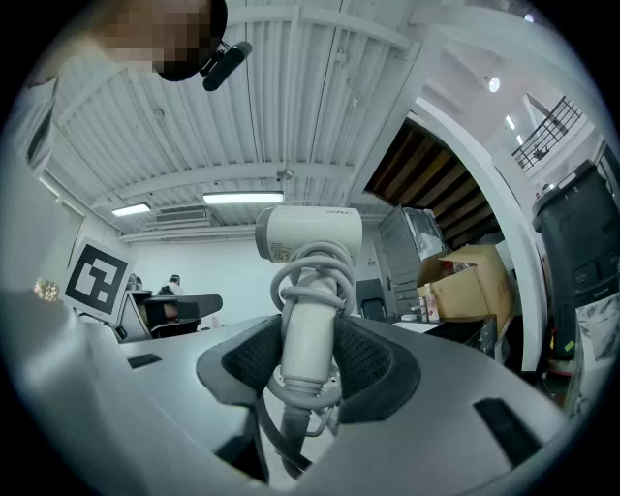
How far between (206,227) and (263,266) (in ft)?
4.672

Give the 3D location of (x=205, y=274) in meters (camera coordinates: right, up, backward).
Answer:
(-2.158, -0.635, -2.603)

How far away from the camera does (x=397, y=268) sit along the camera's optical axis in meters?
1.539

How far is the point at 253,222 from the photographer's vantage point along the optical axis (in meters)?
3.142

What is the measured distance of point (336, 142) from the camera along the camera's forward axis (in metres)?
1.641

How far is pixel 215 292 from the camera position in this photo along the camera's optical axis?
8.245 ft

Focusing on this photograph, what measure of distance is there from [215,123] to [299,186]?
1.500 m

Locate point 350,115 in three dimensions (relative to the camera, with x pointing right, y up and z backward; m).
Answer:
(0.445, 1.448, -1.309)

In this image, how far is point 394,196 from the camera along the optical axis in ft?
7.028

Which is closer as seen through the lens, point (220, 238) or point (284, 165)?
point (284, 165)

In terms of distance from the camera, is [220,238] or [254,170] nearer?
[254,170]

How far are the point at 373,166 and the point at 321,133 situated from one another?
0.797 metres

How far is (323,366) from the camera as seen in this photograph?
7.7 centimetres

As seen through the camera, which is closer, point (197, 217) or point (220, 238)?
point (197, 217)

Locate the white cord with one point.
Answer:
(313,269)

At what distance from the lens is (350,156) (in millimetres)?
1846

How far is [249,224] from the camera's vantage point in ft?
10.391

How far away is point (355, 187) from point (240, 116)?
176.3cm
